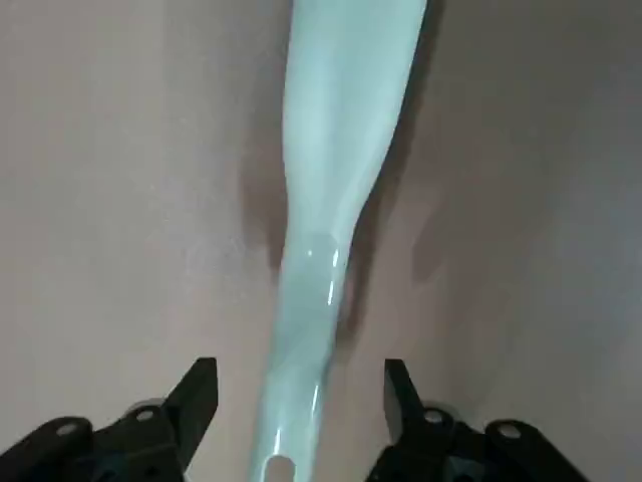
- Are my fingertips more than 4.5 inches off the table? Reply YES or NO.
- NO.
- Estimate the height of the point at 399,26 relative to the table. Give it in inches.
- About 1.3 inches.
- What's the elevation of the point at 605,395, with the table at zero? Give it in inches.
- About 0.0 inches.
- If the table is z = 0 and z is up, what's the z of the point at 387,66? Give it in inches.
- About 1.4 inches.
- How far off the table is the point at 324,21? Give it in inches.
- About 1.4 inches.
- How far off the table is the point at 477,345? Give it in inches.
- About 0.0 inches.
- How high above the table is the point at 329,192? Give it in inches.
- About 1.5 inches.
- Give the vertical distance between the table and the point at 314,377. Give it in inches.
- About 2.2 inches.
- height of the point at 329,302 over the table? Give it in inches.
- About 1.8 inches.
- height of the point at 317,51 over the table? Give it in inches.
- About 1.4 inches.
